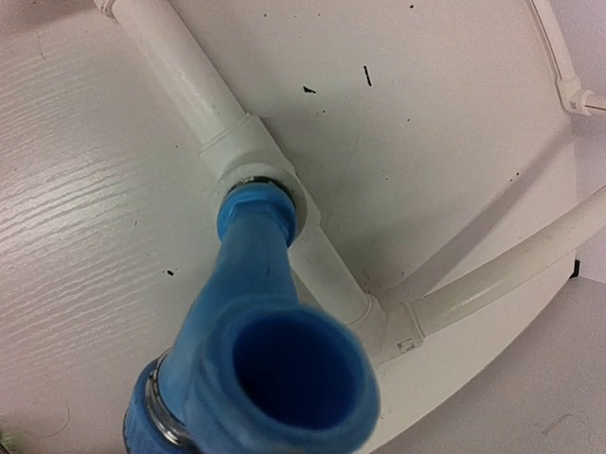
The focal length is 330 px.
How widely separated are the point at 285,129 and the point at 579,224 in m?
0.216

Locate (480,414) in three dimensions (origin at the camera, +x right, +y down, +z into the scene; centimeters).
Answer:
(19.8, 20.1, 27.2)

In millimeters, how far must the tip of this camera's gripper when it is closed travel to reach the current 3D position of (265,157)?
107

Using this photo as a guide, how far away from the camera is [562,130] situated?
0.316 metres

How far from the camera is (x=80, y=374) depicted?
0.151 m

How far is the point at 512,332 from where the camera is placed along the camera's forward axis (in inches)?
12.70

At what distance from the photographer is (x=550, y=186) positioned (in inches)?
12.32

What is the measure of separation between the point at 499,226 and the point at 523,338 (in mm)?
194

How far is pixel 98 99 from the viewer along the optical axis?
13.6cm

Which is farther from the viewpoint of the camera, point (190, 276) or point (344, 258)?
point (344, 258)

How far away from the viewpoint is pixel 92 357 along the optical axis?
0.503 feet

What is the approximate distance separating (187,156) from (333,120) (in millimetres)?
88

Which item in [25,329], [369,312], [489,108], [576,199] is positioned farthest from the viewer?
[576,199]

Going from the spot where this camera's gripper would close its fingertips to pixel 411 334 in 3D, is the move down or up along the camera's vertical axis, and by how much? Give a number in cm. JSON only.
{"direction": "down", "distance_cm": 2.6}

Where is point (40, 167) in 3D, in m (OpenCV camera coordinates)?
(-0.131, -0.031, 0.129)

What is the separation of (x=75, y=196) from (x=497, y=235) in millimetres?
335

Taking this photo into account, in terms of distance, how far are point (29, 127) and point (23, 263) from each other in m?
0.072

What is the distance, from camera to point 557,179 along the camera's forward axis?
1.048ft

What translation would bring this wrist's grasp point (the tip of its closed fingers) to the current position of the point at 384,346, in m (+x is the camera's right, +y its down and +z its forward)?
(0.063, 0.036, 0.129)

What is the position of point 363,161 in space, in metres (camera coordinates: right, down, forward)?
(0.042, -0.042, 0.201)

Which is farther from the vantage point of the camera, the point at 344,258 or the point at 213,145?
the point at 344,258

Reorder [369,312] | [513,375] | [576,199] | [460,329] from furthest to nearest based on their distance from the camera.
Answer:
[576,199] → [513,375] → [460,329] → [369,312]

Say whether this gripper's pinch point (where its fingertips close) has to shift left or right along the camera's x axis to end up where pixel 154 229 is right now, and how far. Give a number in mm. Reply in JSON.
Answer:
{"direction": "left", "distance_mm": 76}

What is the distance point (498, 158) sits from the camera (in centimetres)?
25.8

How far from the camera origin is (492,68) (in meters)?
0.242

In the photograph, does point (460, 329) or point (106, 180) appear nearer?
point (106, 180)
